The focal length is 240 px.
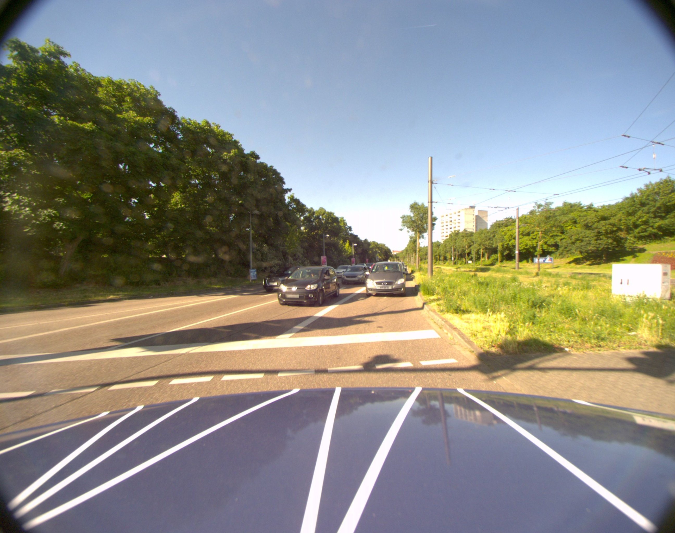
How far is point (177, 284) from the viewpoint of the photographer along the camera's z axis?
54.2 feet

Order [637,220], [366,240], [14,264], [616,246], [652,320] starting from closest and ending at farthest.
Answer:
1. [652,320]
2. [14,264]
3. [637,220]
4. [616,246]
5. [366,240]

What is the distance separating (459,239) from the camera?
5628 cm

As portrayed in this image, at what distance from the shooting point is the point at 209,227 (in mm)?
17919

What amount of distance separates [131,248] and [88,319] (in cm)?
1179

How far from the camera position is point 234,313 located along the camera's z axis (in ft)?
27.3

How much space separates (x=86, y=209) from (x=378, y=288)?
14.0m

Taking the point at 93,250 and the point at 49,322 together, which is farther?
the point at 93,250

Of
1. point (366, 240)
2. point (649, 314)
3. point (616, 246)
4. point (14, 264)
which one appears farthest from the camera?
point (366, 240)

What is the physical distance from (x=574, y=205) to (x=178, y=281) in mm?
77474

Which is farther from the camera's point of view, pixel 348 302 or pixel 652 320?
pixel 348 302

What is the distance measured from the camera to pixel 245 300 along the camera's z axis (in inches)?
457

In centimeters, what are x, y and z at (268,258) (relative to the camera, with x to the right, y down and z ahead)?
(-815, -125, 2758)

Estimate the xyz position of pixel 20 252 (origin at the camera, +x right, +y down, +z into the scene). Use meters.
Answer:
(-16.83, -0.89, 12.54)

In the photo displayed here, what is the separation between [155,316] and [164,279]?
31.8 feet

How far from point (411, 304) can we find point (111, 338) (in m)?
8.77

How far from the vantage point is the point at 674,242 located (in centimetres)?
3434

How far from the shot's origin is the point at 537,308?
6.49 m

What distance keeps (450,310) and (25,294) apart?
1777 cm

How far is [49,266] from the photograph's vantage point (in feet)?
39.7

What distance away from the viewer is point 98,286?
1307cm

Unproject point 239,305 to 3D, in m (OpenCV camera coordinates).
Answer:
(-4.16, 1.52, 9.89)

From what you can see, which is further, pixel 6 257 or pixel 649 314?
pixel 6 257
